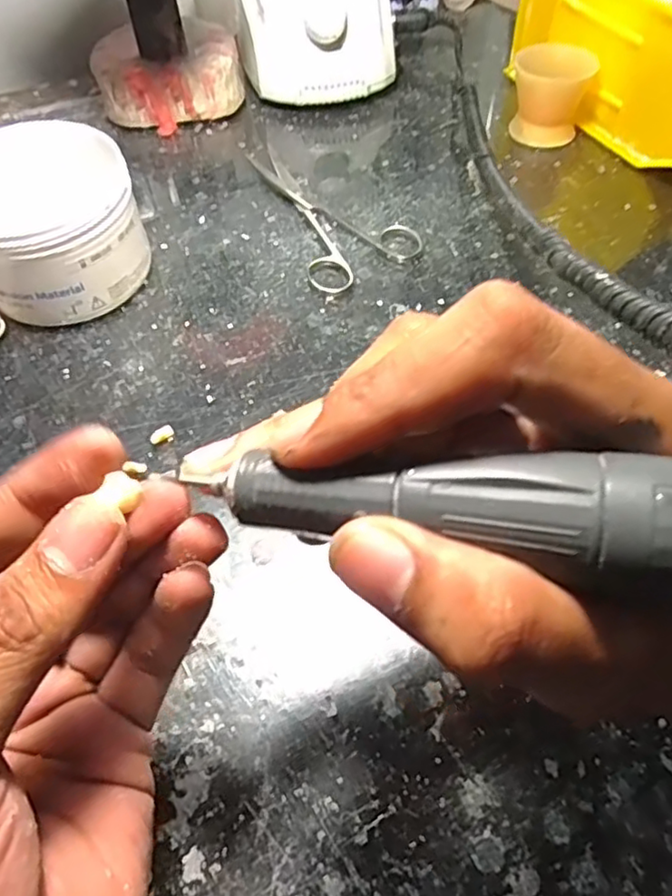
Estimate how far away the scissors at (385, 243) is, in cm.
38.7
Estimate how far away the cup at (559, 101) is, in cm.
42.2
